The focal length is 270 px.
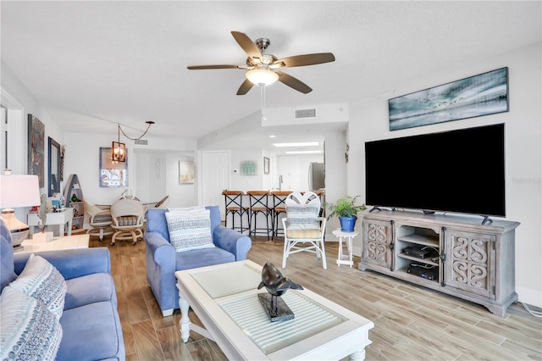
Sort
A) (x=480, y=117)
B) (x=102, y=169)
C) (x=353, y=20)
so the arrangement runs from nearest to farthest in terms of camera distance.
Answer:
(x=353, y=20) → (x=480, y=117) → (x=102, y=169)

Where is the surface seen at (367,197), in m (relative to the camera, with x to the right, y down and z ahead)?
(1.30, 0.24, 3.70)

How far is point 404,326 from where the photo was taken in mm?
2195

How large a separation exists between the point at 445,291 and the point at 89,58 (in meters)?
4.22

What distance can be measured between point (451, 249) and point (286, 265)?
6.49 ft

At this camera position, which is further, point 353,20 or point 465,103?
point 465,103

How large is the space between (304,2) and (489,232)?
8.02 feet

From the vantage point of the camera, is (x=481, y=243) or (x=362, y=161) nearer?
(x=481, y=243)

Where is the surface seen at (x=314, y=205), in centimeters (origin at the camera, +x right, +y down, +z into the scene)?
(66, 38, 410)

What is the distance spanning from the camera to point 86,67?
2928 millimetres

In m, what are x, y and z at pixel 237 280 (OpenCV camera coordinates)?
(-0.25, 0.73, 2.00)

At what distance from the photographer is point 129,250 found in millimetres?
4680

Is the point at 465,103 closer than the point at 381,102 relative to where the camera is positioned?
Yes

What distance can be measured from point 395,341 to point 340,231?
1.81m

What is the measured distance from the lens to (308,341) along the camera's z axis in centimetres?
124

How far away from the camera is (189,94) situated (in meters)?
3.93

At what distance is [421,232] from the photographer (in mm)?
3367

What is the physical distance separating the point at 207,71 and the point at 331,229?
3.58 metres

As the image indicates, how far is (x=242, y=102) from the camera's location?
14.5ft

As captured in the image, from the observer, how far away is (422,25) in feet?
7.26

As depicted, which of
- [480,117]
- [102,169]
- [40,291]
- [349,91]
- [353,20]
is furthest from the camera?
[102,169]

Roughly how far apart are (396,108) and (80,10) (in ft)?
11.4

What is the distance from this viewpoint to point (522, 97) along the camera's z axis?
8.57 feet
